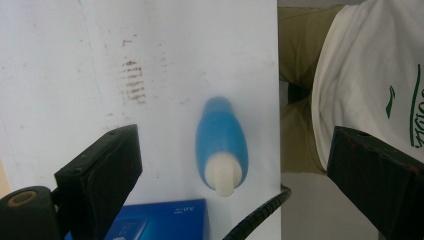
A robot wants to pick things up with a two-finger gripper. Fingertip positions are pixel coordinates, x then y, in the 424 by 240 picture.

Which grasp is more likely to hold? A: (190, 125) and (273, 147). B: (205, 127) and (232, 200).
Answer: B

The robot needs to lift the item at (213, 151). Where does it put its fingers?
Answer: [[182, 156], [265, 176]]

